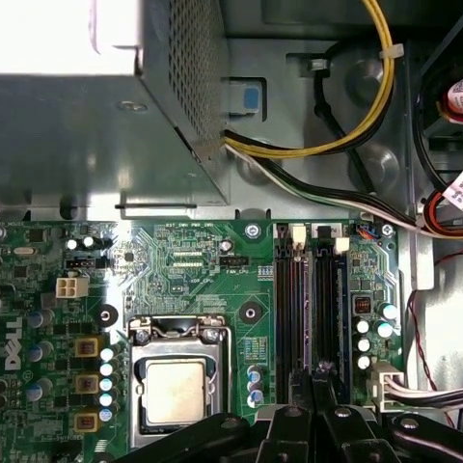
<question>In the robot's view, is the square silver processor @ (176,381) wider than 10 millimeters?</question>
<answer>Yes</answer>
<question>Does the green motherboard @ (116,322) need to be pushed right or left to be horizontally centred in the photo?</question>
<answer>right</answer>
